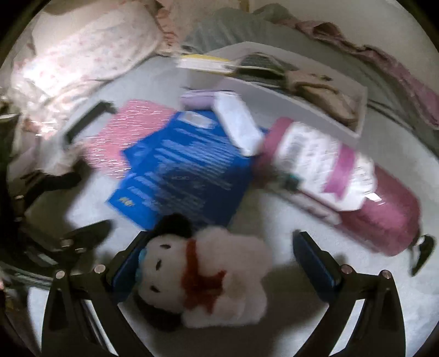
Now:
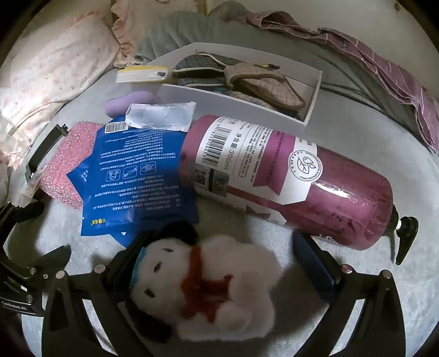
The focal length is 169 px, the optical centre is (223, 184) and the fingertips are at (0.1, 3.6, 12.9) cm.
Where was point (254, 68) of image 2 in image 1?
[311, 77]
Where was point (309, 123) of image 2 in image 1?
[360, 138]
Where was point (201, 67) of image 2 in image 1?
[265, 68]
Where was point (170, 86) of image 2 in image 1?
[236, 80]
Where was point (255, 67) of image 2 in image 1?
[312, 76]
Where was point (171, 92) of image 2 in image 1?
[236, 86]
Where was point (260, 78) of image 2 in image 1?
[318, 88]
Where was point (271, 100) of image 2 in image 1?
[327, 110]
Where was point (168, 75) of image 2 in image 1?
[234, 69]
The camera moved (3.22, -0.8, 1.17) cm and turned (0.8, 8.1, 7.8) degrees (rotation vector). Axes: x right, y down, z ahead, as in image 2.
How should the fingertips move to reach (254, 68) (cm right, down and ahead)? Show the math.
Same point in image 1: (311, 77)
Lens distortion: too large to triangulate
Depth by eye ≈ 15.8 cm
Right of the camera ≈ 3.6 cm
Down from the camera ≈ -13.2 cm
Offset = (right, down, depth) - fingertips = (3.6, -13.2, 15.8) - (0.1, 3.6, 12.9) = (3.5, -16.8, 2.9) cm
Is that point where the fingertips would close? no
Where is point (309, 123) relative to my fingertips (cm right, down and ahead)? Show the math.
Same point in image 1: (360, 138)
Lens distortion: too large to triangulate
Depth by eye ≈ 17.4 cm
Right of the camera ≈ 10.4 cm
Down from the camera ≈ -7.3 cm
Offset = (right, down, depth) - fingertips = (10.4, -7.3, 17.4) - (0.1, 3.6, 12.9) = (10.3, -10.9, 4.5) cm
Is that point where the fingertips would close? no
